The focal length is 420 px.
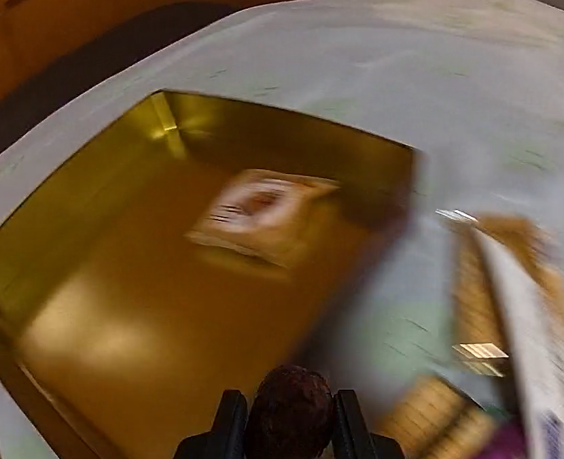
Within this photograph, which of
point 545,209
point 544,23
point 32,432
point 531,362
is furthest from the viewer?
point 544,23

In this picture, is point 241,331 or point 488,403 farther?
point 241,331

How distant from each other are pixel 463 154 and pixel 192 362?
0.268m

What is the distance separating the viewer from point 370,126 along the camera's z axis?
372 millimetres

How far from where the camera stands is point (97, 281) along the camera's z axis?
0.310 meters

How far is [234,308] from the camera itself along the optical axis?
27.3 centimetres

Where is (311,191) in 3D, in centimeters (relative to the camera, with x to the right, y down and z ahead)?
(2.1, -2.7, 30.0)

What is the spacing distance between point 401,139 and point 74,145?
372 mm

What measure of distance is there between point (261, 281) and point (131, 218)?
0.142 meters

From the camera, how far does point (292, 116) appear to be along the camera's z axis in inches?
12.71

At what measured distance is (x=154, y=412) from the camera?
234mm

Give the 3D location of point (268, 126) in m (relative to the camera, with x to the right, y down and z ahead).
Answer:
(-0.011, -0.086, 0.344)

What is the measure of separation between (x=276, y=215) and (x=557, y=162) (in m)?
0.249

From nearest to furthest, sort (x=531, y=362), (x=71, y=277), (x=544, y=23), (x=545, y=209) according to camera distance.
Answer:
1. (x=531, y=362)
2. (x=545, y=209)
3. (x=71, y=277)
4. (x=544, y=23)

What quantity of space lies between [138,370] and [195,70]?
15.90 inches

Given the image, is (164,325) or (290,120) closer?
(164,325)

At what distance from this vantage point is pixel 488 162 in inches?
12.46

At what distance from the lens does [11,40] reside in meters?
0.660

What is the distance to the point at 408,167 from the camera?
0.277 metres

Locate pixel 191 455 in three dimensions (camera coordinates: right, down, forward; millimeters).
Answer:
(-21, 51, 83)

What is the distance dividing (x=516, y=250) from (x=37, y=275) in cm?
37.3

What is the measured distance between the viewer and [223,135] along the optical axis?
385 mm
